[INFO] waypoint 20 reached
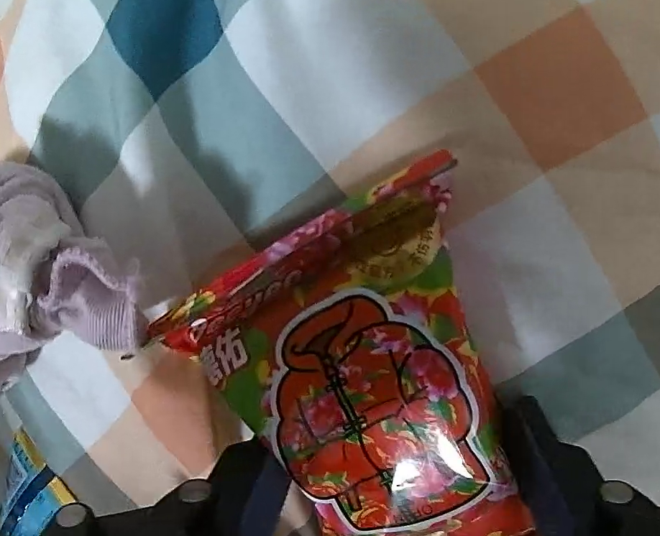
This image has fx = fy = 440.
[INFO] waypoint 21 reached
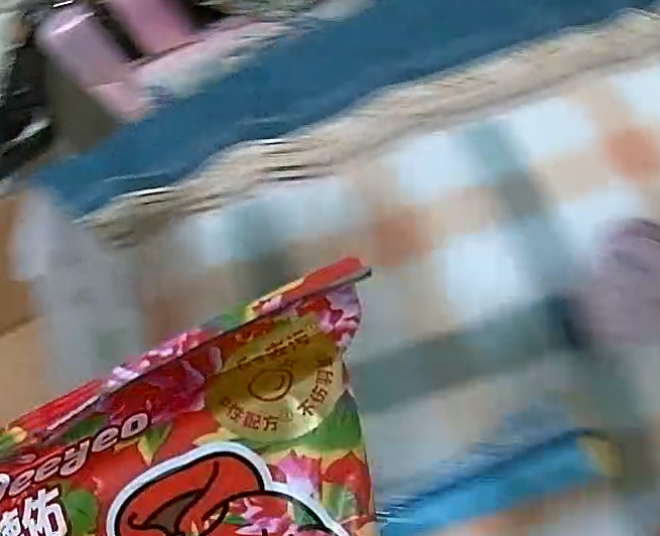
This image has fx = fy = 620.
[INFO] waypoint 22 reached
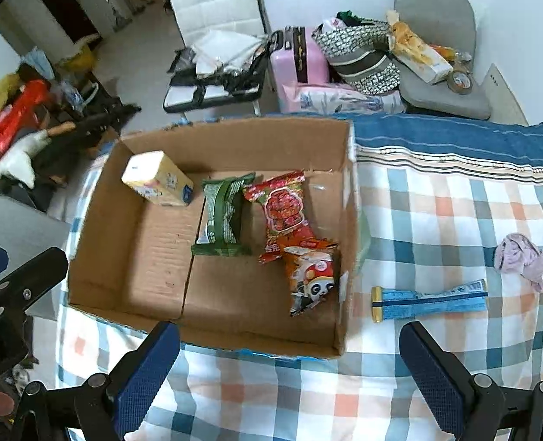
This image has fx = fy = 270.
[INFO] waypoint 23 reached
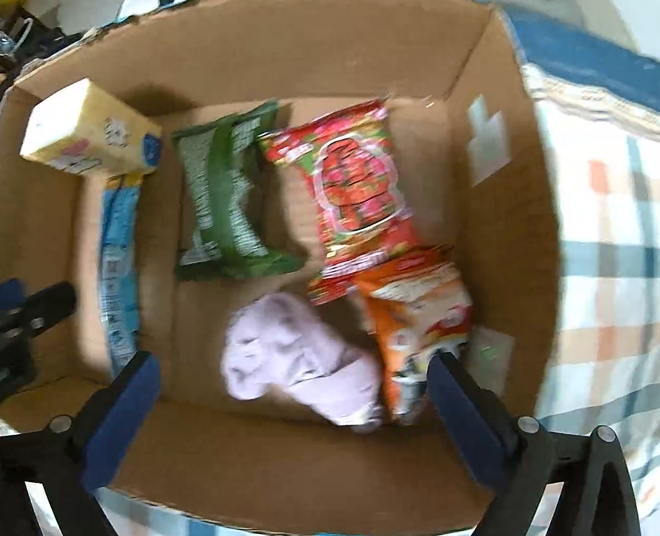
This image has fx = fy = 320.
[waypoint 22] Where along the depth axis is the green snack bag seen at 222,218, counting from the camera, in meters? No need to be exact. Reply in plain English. 0.32 m.
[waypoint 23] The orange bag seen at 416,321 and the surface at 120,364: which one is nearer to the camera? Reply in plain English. The orange bag seen at 416,321, it seems.
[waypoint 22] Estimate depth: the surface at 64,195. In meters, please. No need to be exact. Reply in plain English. Around 1.56 m.
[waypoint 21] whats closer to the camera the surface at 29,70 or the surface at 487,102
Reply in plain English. The surface at 487,102 sits closer.
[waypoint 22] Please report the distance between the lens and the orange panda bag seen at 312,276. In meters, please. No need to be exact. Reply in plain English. It's 0.27 m away.
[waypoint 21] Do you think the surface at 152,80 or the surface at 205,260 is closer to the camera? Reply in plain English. I'd say the surface at 205,260.
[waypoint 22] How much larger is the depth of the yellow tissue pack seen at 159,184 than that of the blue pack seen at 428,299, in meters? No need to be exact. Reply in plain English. 0.06 m, approximately.
